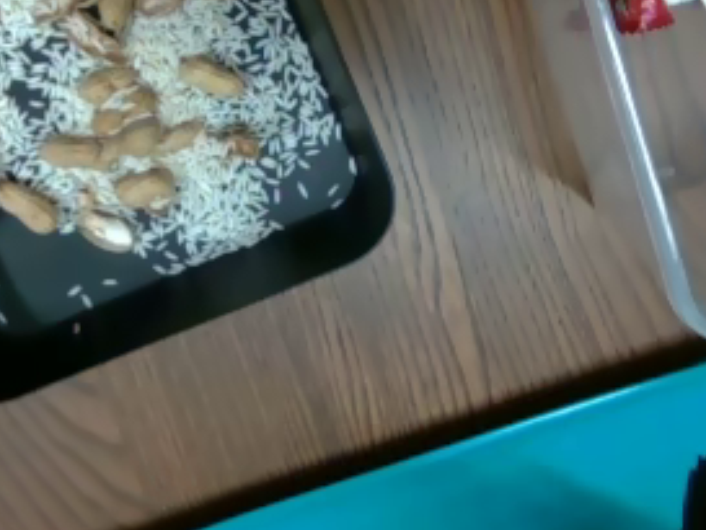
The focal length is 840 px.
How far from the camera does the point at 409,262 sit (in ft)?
1.167

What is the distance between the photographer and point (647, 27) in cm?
28.4

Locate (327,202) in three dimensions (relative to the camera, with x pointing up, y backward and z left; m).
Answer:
(0.025, -0.340, 0.011)

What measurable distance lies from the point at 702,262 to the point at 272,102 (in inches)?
7.69

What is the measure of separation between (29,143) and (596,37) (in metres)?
0.209

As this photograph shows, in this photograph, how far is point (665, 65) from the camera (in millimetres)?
339

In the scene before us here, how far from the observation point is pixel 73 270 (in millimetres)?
339

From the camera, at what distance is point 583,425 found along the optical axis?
1.272 ft

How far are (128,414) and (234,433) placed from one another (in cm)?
4.7

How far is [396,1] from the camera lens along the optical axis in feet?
1.046

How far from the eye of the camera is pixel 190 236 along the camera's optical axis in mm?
338

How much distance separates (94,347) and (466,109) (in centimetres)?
18.0

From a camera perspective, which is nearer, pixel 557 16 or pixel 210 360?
pixel 557 16

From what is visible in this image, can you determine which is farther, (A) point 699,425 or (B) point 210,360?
(A) point 699,425

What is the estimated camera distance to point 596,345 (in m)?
0.378

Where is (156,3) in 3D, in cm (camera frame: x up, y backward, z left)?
(9.7, -30.1, 7.3)

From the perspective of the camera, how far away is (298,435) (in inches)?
14.85

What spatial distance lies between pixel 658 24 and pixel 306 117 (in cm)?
13.0

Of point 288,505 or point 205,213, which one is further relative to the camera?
point 288,505

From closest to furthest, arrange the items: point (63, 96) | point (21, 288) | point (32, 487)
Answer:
point (63, 96), point (21, 288), point (32, 487)

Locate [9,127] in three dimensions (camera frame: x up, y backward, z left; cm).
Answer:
(5.3, -31.2, 13.3)

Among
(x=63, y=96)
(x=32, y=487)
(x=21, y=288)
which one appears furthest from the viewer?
(x=32, y=487)
